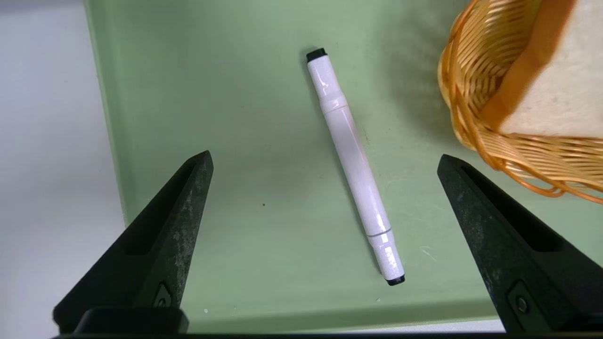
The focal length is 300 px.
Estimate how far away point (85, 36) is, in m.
0.194
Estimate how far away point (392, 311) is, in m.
0.208
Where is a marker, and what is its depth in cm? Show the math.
Location: (355, 162)
Endpoints: (315, 50), (397, 284)
Span in pixels = √((397 - 315)² + (284 - 50)²) = 248 px
True span ≈ 15.3 cm
Depth = focal length × true span / span in pixels = 300 × 15.3 / 248 = 18.5 cm
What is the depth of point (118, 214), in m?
0.209
